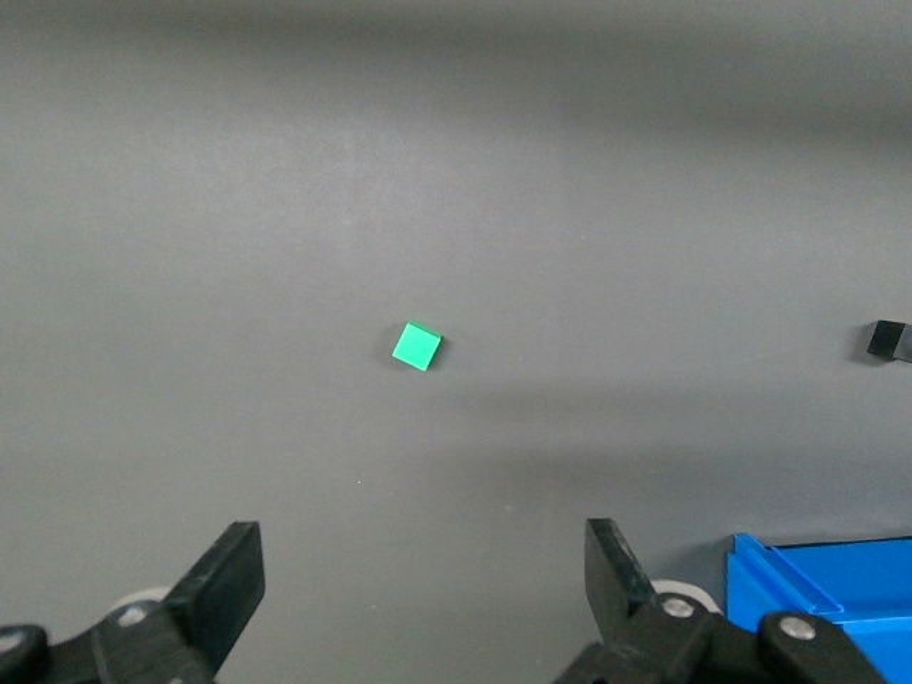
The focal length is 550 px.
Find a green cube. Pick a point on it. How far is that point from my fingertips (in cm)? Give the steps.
Where the fingertips would meet: pixel (425, 557), depth: about 16.4 cm
Green cube: pixel (416, 346), depth: about 55.1 cm
Forward = object depth - fingertip depth = 55.1 - 16.4 = 38.7 cm
Right of the fingertips: about -3.3 cm
Down from the fingertips: about -6.3 cm
Distance = sqrt(forward^2 + right^2 + down^2) = sqrt(38.7^2 + (-3.3)^2 + (-6.3)^2) = 39.3 cm
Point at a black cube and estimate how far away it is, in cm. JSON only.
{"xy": [887, 341], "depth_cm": 55.8}
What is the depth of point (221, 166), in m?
0.537
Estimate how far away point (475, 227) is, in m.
0.550
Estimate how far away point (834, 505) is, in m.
0.594
